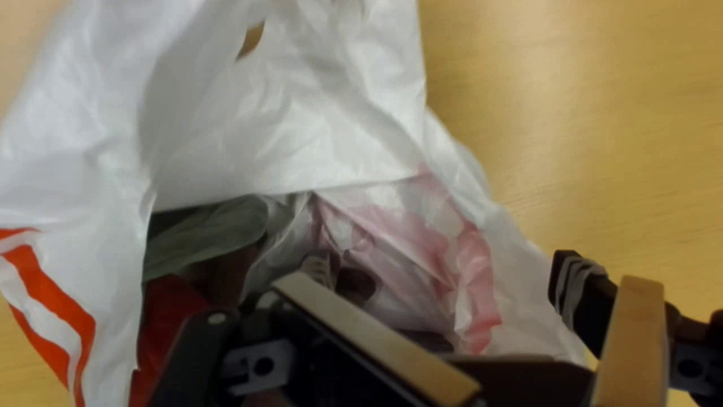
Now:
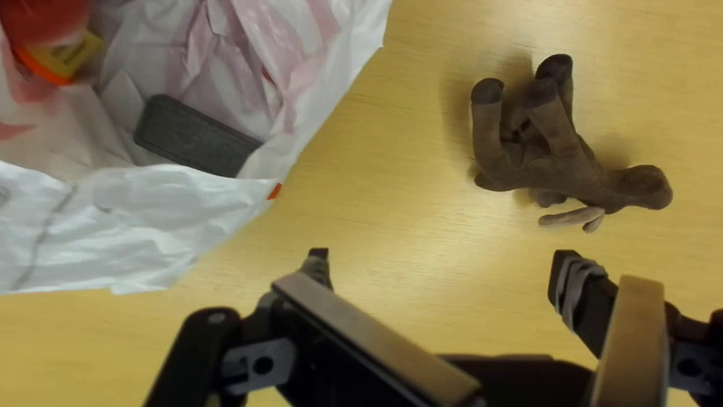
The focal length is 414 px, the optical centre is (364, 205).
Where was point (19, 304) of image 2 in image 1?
out of view
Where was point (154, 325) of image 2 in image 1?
out of view
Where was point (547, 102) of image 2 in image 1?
out of view
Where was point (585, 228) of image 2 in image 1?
out of view
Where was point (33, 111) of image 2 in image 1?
hidden
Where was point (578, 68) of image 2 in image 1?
out of view
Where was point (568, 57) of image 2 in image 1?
out of view
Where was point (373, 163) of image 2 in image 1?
hidden
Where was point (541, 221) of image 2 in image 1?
out of view
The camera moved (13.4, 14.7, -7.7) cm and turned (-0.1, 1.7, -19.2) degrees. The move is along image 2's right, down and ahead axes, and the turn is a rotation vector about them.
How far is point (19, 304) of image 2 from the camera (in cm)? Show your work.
In image 1: out of view, so can't triangulate
Estimated depth: about 51.7 cm
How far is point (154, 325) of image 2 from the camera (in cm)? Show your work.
In image 1: out of view, so can't triangulate
Estimated depth: about 53.4 cm
